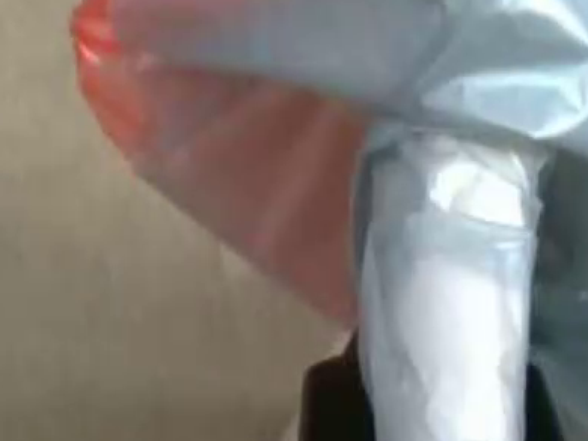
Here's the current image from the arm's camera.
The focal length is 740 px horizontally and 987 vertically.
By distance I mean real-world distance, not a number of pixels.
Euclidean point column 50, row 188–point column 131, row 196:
1.5 in.
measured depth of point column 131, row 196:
14.6 in.
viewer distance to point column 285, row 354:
14.2 in.
